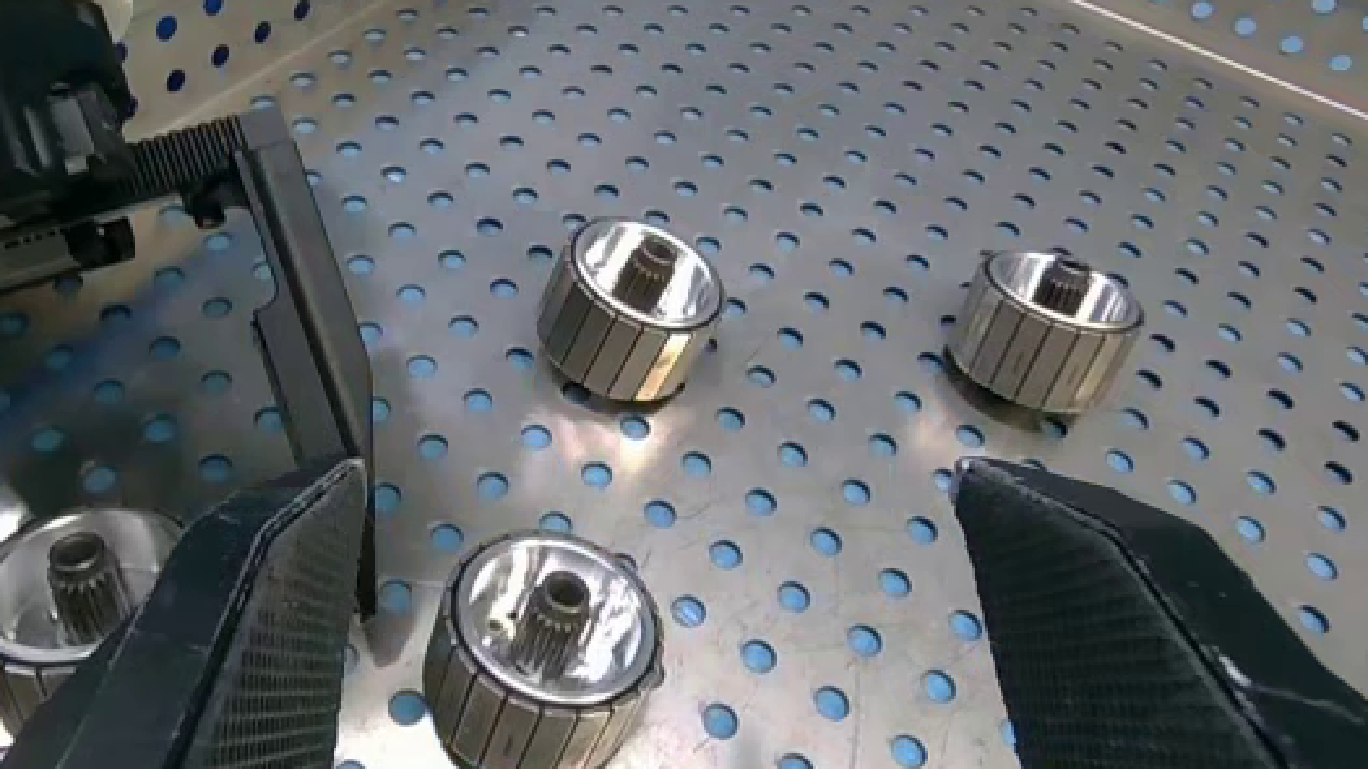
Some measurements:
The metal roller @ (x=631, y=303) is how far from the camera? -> 21.5 centimetres
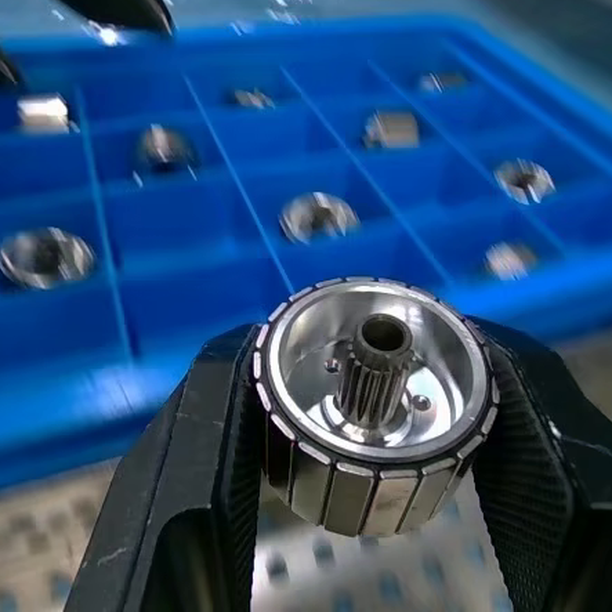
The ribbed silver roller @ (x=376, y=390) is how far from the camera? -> 7.3 centimetres
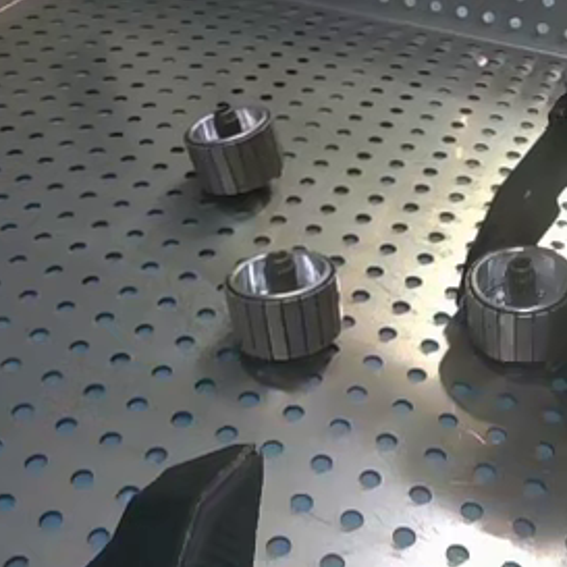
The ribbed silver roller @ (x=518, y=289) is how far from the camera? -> 25.7 centimetres
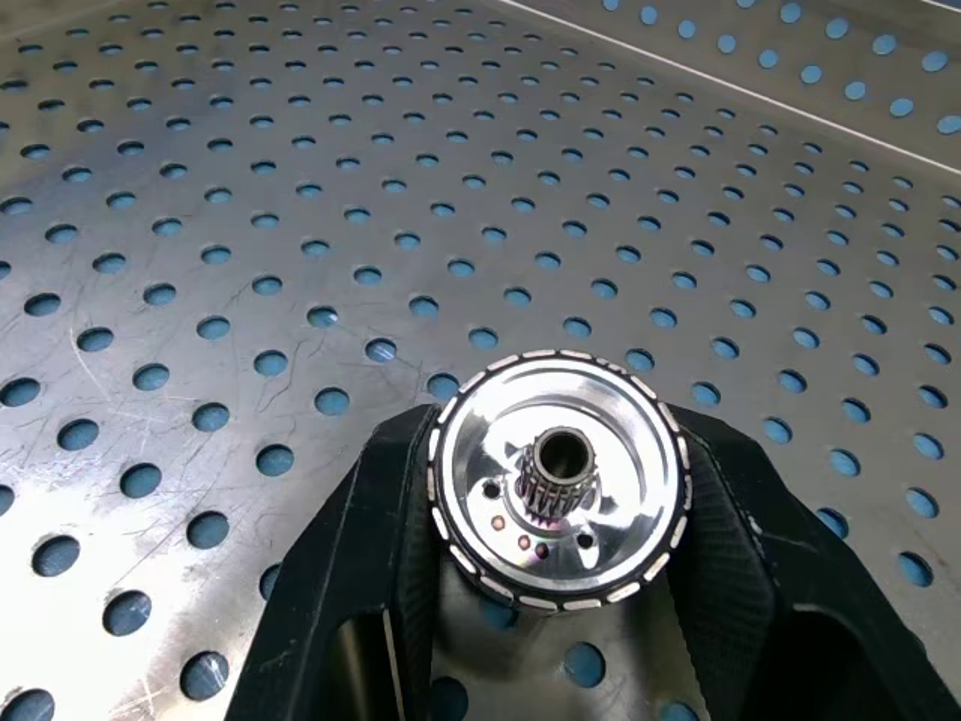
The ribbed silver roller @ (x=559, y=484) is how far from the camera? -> 7.5 centimetres
